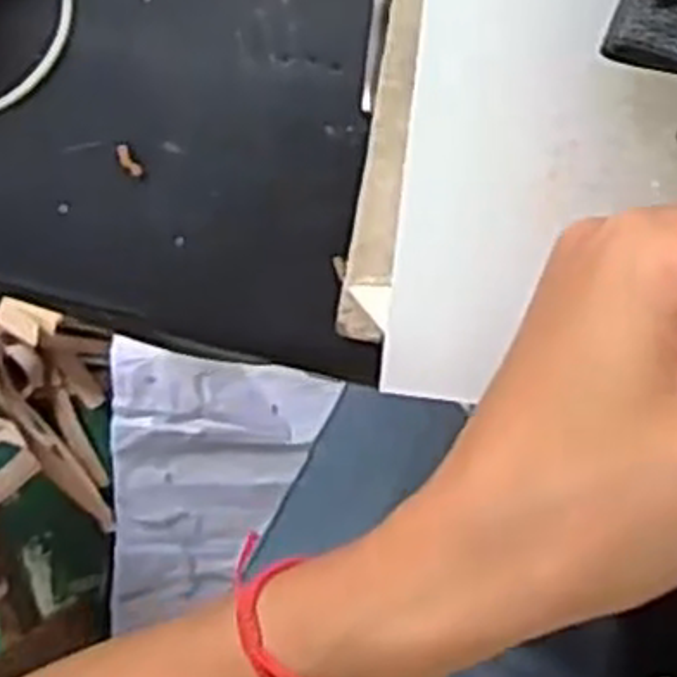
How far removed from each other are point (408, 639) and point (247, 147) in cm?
15.5

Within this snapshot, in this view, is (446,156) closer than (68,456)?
Yes

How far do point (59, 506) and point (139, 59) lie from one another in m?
0.813

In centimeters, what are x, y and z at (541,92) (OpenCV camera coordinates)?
(5.0, -6.0, 28.7)

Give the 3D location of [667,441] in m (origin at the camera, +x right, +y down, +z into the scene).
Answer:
(0.059, 0.018, 0.214)

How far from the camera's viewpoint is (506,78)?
28.7 centimetres

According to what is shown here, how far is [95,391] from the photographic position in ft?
3.518

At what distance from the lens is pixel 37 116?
34.6cm

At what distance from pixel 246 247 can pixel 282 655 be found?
0.412 feet

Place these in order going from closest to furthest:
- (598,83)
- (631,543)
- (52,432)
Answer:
(631,543)
(598,83)
(52,432)

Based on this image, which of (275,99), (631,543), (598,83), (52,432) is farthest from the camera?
(52,432)

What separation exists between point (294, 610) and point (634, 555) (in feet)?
0.247

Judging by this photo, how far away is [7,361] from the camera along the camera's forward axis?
3.463 feet

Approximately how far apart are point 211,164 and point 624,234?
0.486ft

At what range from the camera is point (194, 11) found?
0.339 metres

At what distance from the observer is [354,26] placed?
0.333m

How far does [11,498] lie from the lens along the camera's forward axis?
108.4 centimetres

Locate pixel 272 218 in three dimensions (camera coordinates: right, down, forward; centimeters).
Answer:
(-1.9, -3.4, 33.8)

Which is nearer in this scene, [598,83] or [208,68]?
[598,83]

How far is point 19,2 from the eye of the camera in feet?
1.128

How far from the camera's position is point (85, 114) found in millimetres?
343

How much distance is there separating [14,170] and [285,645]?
0.166 m

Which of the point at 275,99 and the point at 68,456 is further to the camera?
the point at 68,456
